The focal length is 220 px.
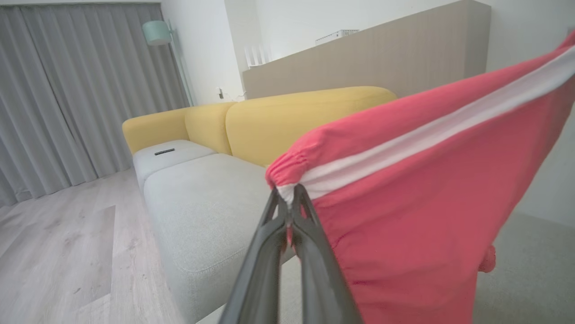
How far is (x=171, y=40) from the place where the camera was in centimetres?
270.1

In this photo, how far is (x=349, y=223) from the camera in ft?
0.419

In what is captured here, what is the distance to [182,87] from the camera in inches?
129.81

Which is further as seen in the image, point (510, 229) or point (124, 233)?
point (124, 233)

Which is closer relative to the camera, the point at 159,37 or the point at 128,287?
the point at 128,287

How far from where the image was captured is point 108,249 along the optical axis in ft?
4.132

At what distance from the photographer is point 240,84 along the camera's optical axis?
72.02 inches

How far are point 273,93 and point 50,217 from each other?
89.69 inches

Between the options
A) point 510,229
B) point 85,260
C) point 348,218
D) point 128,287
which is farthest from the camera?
point 85,260

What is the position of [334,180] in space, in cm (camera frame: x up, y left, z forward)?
(-0.4, -2.4, 11.1)

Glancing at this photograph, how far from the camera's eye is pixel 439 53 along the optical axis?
697 millimetres

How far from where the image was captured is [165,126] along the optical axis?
8.062 feet

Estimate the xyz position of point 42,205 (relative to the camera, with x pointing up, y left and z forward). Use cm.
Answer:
(-35.6, 259.4, 219.4)

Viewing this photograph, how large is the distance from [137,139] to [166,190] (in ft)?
5.829

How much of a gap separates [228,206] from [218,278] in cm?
25.5

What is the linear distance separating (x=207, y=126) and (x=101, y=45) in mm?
2217

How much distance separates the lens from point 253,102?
1.273 m
